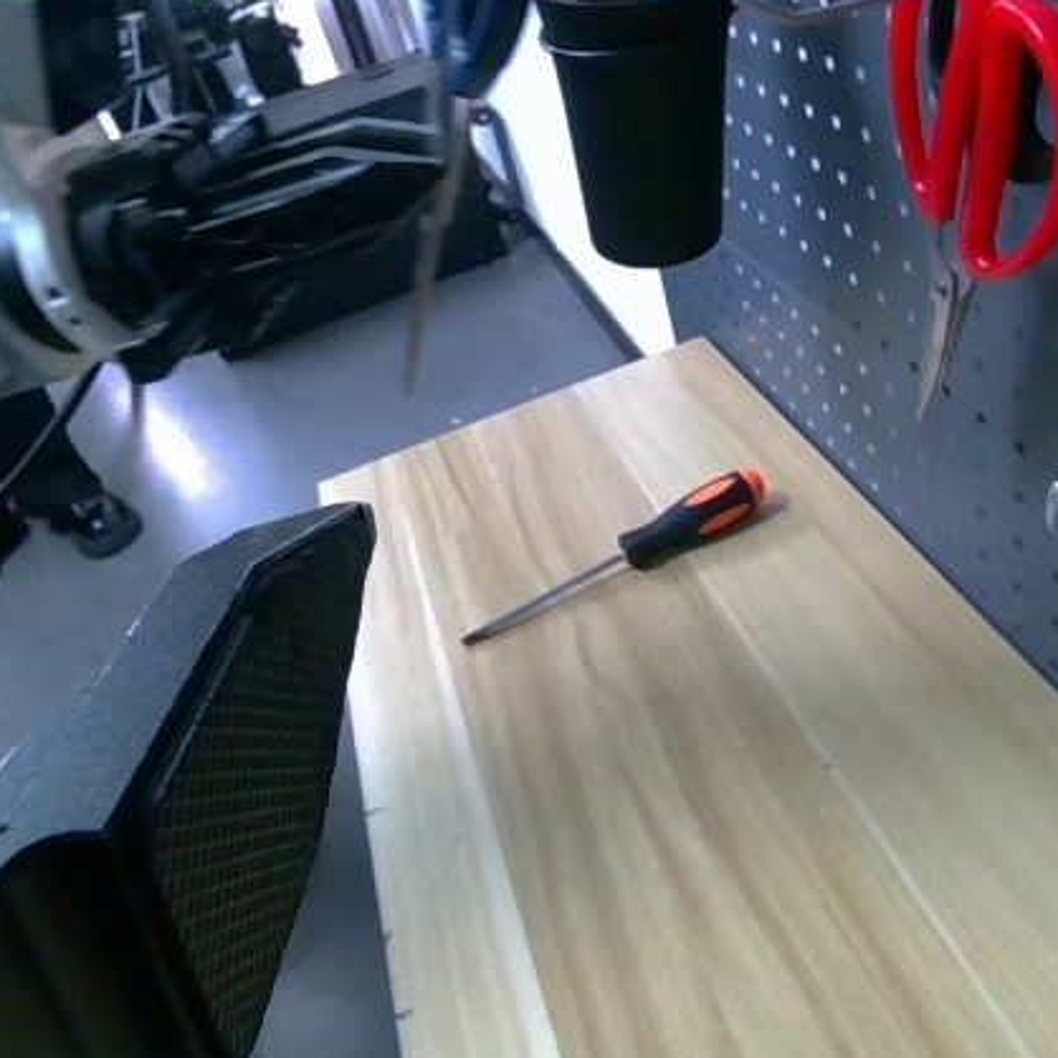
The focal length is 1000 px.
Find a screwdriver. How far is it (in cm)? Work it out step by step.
Pixel: (730, 499)
Edges: (480, 641), (764, 479)
Span in the image = √((764 − 480)² + (641 − 479)²) = 327 px
True span ≈ 17.2 cm
Distance from the camera = focal length × true span ÷ span in the image = 1000 × 17.2 ÷ 327 = 52.6 cm
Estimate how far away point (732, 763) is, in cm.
41.5
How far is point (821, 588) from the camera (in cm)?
48.4
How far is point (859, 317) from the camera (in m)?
0.47
